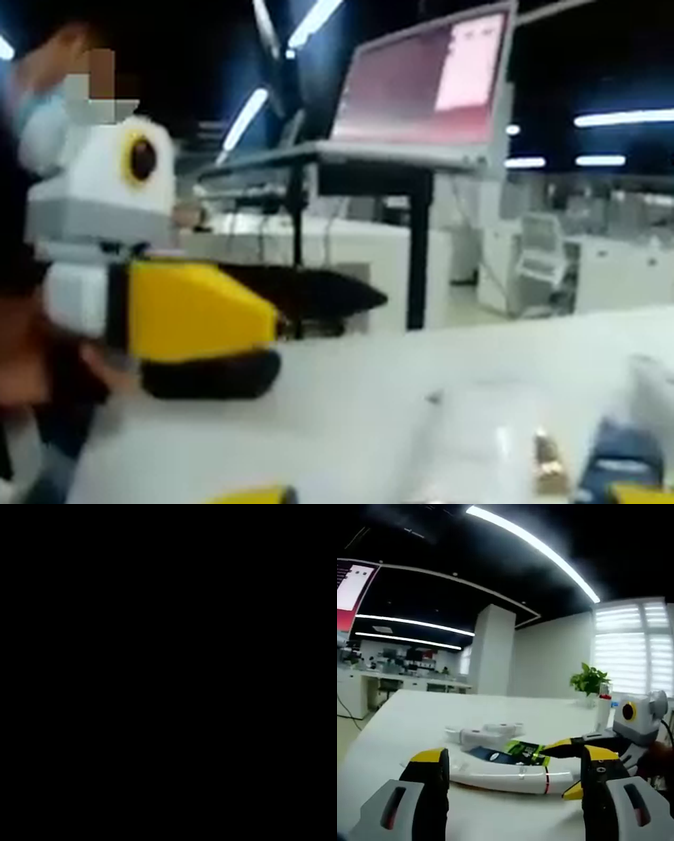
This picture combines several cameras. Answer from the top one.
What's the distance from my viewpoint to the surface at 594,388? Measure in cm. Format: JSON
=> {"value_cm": 26.4}
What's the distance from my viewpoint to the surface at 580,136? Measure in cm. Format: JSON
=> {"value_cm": 452.2}
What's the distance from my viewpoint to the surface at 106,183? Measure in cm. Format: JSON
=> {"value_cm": 18.8}
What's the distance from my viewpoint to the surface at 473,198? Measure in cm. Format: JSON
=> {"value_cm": 397.9}
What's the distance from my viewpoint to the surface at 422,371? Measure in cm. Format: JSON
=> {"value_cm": 31.3}
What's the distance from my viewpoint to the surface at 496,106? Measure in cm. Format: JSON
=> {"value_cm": 51.7}
